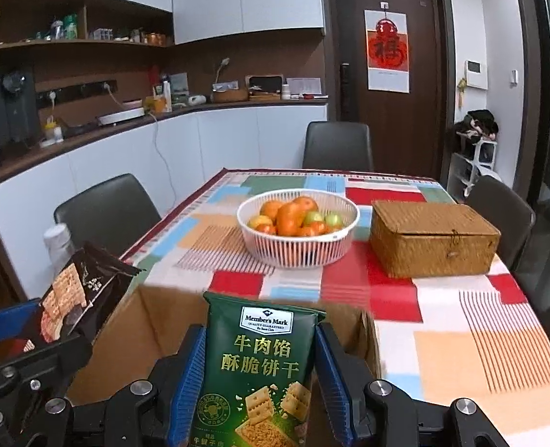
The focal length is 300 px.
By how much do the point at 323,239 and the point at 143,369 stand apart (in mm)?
354

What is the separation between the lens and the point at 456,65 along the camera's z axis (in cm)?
170.2

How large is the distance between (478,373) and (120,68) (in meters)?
2.26

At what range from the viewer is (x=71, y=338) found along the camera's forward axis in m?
0.11

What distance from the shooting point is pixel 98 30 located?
127.4cm

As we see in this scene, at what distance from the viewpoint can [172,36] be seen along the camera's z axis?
6.061 ft

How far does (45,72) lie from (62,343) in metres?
1.68

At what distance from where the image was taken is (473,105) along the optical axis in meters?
1.79

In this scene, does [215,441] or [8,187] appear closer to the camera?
[215,441]

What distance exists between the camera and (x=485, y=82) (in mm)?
1667

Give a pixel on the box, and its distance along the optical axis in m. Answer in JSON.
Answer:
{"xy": [139, 329], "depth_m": 0.278}

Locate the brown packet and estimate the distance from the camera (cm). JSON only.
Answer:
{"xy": [80, 294], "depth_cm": 13.1}

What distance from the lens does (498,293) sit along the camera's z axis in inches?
17.48

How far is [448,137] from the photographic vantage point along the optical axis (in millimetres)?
1950

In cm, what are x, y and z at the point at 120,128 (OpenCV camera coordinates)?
(-70.6, -45.9, 122.2)

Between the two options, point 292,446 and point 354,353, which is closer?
point 292,446

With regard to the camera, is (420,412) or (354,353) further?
(354,353)

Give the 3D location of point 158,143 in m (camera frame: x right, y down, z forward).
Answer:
(-0.635, -0.451, 1.538)

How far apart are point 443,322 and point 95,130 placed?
1.54 metres
